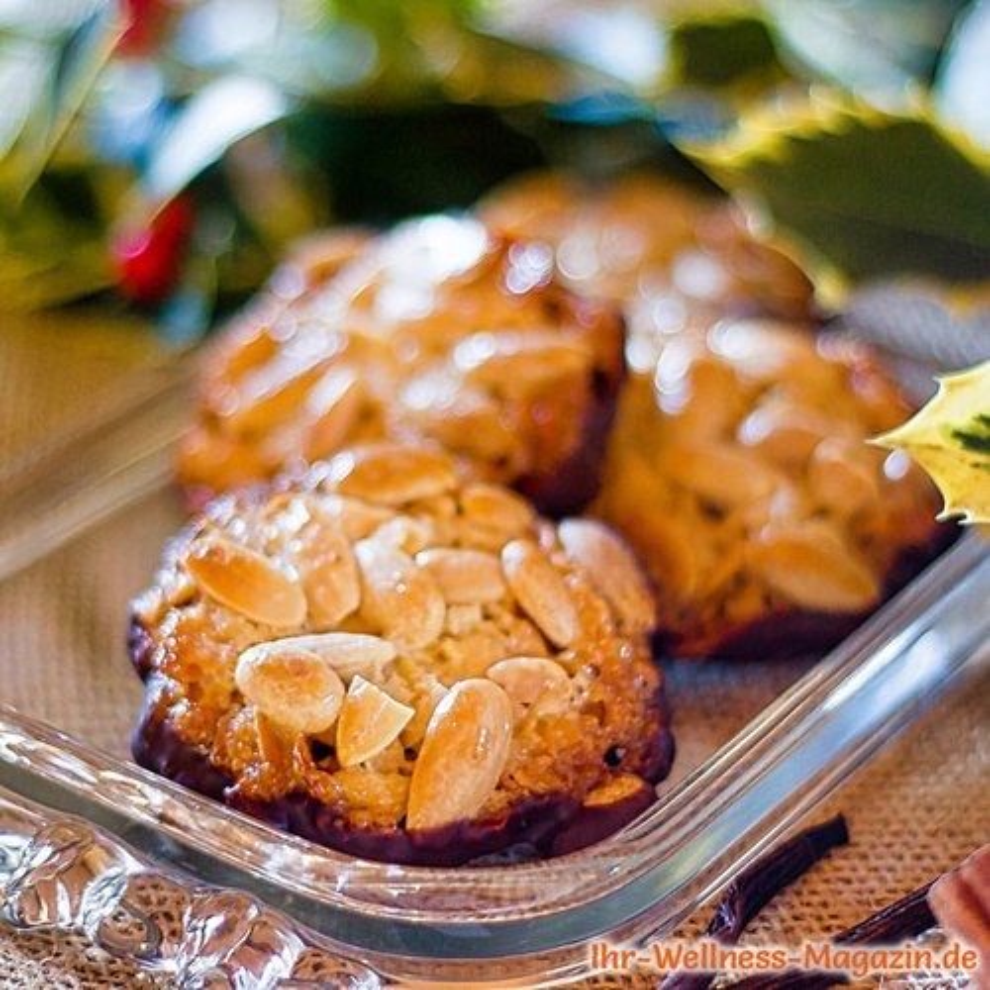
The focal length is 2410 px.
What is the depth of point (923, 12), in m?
0.391
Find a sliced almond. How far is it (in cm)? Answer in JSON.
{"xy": [460, 755], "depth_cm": 24.4}
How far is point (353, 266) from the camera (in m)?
0.317
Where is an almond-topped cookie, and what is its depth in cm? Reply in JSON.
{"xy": [404, 662], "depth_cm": 25.4}
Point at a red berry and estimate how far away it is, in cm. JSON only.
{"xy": [153, 254], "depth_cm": 34.7}
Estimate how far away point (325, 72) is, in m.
0.370
